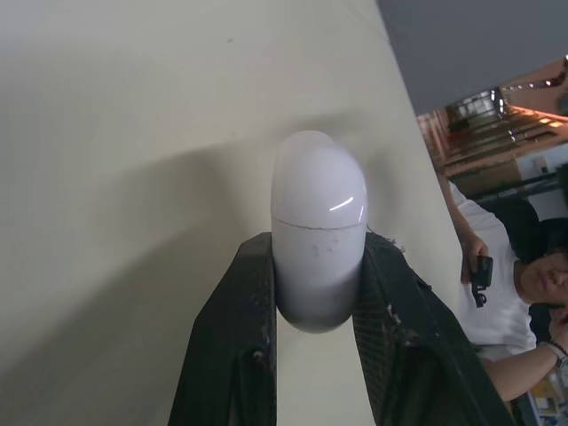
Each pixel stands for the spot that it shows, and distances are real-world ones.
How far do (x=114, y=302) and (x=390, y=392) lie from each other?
6.2 centimetres

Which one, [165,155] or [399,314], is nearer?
[399,314]

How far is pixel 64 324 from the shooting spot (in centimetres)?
7.2

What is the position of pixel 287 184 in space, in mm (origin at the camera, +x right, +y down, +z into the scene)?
(1, -6, 71)

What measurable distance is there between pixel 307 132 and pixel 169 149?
45mm

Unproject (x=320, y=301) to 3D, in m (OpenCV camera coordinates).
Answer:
(0.008, 0.019, 0.074)

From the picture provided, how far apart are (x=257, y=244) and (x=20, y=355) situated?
5.1 cm

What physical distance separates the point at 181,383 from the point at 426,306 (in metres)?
0.045

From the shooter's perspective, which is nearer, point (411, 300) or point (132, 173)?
point (411, 300)

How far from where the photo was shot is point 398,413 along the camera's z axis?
0.212 ft

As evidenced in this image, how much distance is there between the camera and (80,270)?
0.076 meters

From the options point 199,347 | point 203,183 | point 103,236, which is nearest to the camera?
point 199,347

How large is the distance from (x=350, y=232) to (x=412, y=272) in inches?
0.61

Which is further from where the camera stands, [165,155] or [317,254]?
[165,155]

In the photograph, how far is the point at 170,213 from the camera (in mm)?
97

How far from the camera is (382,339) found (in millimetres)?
63

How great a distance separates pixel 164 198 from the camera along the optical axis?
97 mm

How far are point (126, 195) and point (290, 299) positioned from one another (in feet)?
0.160

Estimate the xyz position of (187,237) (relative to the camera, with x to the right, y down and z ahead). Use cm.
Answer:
(-2.8, 0.7, 9.9)

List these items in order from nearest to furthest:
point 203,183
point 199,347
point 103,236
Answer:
point 199,347 < point 103,236 < point 203,183

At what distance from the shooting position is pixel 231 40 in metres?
0.145

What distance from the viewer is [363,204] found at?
7.3cm

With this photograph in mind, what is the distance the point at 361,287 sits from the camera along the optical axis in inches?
2.95
